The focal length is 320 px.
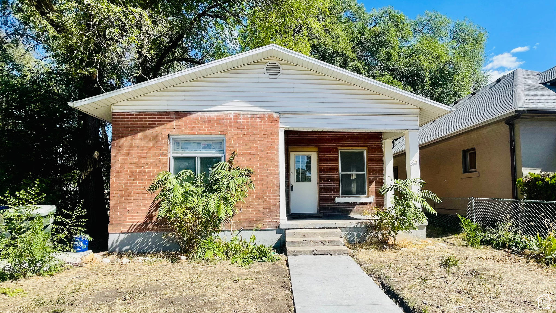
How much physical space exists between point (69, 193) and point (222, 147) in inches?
248

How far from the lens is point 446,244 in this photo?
26.2ft

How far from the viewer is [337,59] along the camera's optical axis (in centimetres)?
2084

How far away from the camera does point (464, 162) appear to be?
11609mm

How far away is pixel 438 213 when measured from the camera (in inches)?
509

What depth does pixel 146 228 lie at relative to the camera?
748 centimetres

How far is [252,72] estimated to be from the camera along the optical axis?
8047 mm

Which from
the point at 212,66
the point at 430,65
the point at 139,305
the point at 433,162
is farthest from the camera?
the point at 430,65

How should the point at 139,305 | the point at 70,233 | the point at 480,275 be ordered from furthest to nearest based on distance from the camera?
the point at 70,233
the point at 480,275
the point at 139,305

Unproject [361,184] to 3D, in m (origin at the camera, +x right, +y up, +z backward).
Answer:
(2.73, -0.93, -10.38)

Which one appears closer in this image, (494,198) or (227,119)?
(227,119)

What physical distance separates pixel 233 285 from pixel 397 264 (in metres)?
3.21

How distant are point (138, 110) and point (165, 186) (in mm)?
2175

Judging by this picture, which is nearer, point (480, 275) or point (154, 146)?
point (480, 275)

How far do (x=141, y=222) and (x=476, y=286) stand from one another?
6792 millimetres

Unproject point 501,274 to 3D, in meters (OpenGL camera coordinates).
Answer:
(3.82, -2.02, -5.43)

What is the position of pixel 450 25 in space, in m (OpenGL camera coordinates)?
(15.61, 11.82, -28.72)

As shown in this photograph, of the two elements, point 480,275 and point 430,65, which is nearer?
point 480,275

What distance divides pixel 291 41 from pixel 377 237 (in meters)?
9.86

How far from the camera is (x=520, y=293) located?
4535 millimetres

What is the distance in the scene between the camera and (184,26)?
11.7 metres

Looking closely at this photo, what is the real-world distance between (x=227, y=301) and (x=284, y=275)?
4.66 ft

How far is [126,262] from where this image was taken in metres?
6.82
